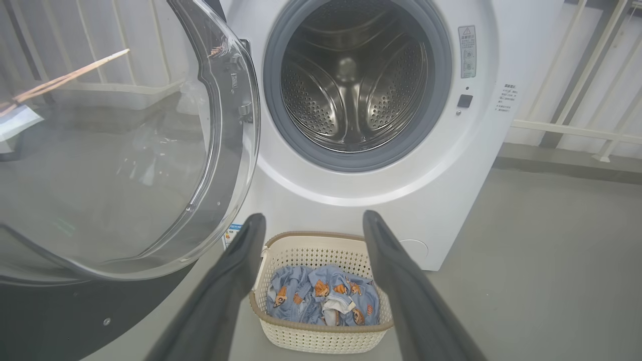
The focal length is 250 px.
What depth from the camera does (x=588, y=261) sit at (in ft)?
2.414

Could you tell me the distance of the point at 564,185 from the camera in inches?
45.42

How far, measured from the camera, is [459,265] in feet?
2.283

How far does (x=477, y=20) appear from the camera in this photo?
0.373 meters

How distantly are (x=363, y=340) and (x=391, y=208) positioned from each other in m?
0.260

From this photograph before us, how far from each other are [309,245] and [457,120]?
16.22 inches

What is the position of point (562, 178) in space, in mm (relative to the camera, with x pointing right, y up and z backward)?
(1246, -14, -1229)

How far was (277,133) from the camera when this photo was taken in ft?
1.590

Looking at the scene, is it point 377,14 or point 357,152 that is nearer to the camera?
point 377,14

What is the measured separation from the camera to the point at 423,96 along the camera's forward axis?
1.457 feet

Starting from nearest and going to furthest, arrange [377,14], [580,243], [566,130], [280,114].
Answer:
[377,14] → [280,114] → [580,243] → [566,130]

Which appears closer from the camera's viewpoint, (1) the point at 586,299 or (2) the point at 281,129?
(2) the point at 281,129

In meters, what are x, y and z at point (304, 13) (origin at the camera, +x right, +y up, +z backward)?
(-0.022, 0.245, -0.372)

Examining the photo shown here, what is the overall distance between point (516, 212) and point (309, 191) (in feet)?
2.888

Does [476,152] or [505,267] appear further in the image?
[505,267]

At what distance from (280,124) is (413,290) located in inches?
17.02

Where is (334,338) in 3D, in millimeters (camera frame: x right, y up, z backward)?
(26, -277, -421)

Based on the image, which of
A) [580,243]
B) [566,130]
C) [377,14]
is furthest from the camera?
[566,130]

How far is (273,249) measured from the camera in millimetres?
555

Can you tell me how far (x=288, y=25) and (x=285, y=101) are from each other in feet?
0.403

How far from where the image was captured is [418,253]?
24.10 inches

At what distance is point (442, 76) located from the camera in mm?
421
